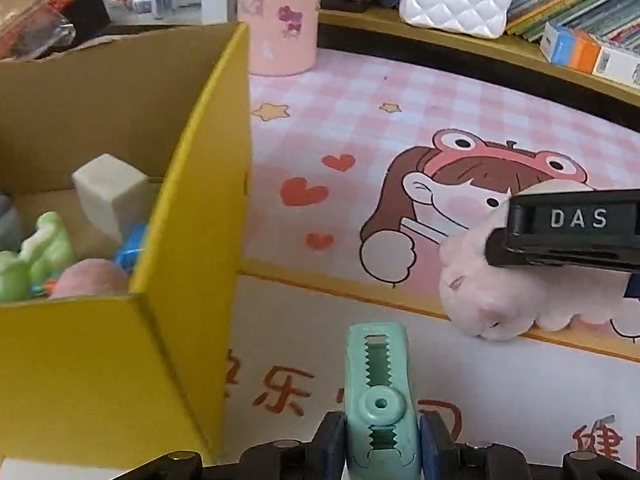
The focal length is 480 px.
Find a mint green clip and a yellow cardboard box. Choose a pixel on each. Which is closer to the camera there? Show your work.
Mint green clip: pixel (381, 379), depth ≈ 14.7 cm
Yellow cardboard box: pixel (65, 366), depth ≈ 12.1 cm
Depths: 12.1 < 14.7
Closer: yellow cardboard box
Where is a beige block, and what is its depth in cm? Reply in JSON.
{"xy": [113, 196], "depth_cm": 24.6}
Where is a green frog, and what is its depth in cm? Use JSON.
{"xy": [30, 260], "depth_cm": 21.1}
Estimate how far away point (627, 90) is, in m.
0.497
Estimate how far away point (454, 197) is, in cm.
35.4
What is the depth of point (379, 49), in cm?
54.6
